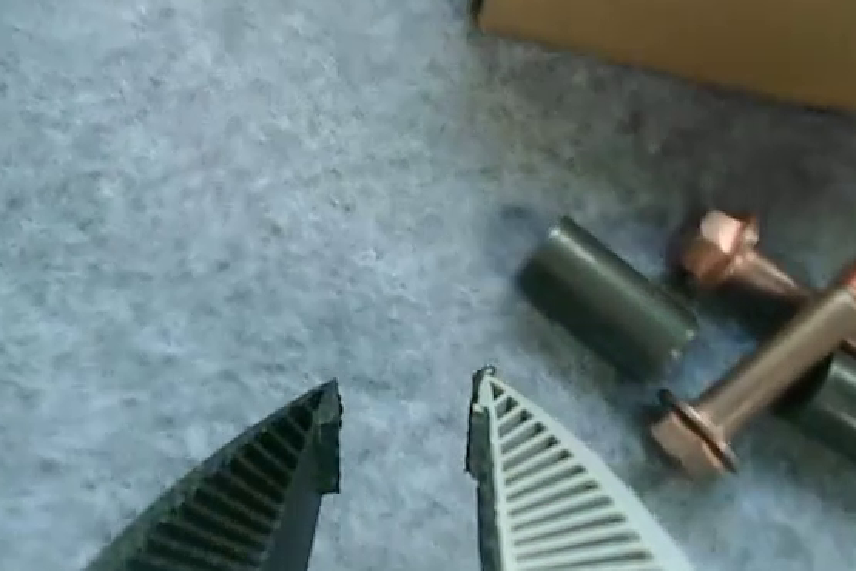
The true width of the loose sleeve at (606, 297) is 1.8 centimetres.
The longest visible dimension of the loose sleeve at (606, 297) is 3.3 centimetres.
